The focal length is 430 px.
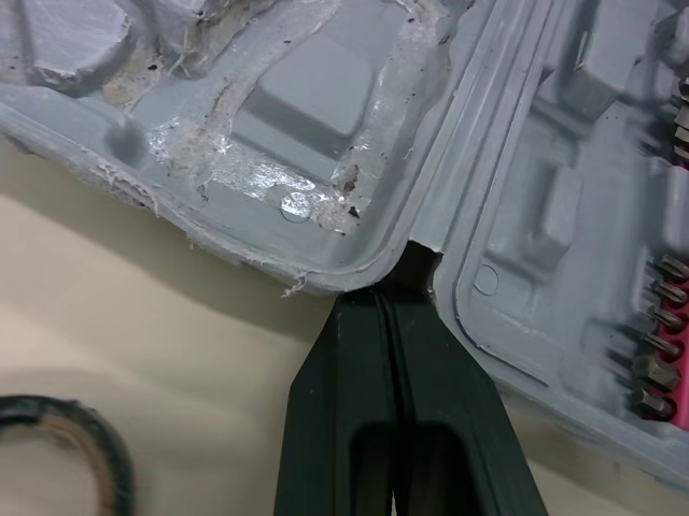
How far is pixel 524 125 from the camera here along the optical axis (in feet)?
0.419

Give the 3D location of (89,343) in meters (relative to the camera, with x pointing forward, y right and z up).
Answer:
(0.093, -0.056, -0.019)

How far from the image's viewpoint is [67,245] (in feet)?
0.315

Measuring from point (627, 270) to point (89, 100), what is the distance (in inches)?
5.81

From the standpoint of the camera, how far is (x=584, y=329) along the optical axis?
115mm

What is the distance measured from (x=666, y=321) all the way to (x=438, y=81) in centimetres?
9.1

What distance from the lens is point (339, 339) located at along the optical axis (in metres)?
0.069

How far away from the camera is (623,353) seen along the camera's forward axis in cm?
11.5

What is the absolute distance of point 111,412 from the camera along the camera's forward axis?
90 mm

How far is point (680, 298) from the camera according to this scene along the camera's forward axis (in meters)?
0.115

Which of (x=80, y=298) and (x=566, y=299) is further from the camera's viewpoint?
(x=566, y=299)

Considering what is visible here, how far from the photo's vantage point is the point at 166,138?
0.336ft

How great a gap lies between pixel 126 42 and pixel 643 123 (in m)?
0.162

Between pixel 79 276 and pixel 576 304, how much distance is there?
127 millimetres

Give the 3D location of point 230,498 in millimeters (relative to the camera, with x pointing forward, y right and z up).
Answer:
(90, -24, -51)

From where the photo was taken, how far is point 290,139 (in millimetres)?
111

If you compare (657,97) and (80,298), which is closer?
(80,298)

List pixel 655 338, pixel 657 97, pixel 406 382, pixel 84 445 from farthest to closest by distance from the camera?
pixel 657 97 → pixel 655 338 → pixel 84 445 → pixel 406 382

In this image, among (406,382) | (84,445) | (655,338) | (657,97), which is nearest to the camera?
(406,382)

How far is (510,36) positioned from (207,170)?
95 mm

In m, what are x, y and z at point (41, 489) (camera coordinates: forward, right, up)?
(0.083, -0.059, -0.045)

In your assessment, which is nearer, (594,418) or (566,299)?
(594,418)
